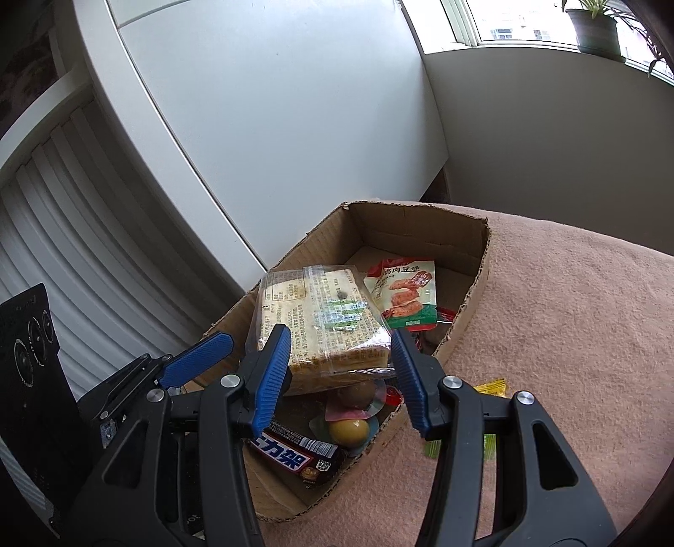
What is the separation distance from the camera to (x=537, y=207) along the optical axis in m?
0.565

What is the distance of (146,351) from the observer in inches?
12.57

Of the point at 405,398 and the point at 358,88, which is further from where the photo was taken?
the point at 358,88

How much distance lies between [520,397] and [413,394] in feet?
0.123

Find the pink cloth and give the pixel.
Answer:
(568,337)

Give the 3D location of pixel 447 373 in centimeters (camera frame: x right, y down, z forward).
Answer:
(8.2, 8.0, 17.0)

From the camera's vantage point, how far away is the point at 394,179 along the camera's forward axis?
48.1cm

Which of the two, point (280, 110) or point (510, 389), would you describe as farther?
point (280, 110)

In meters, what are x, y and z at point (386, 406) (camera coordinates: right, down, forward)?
(0.033, 0.096, 0.156)

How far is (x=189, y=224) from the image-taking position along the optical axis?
22.4 centimetres

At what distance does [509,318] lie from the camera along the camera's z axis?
0.578 feet

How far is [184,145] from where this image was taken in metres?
0.205

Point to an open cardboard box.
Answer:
[476, 268]

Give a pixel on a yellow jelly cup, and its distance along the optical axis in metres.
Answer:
(349, 429), 0.143 metres

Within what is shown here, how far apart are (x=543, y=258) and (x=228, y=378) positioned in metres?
0.268

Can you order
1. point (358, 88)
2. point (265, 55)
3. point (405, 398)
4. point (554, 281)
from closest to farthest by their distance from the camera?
point (405, 398) → point (554, 281) → point (265, 55) → point (358, 88)

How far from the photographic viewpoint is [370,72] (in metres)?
0.371

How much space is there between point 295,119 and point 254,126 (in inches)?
2.48

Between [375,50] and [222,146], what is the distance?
0.367 metres

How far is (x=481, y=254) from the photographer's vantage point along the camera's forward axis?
0.647 feet

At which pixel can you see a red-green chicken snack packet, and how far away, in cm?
(404, 295), 20.0 cm
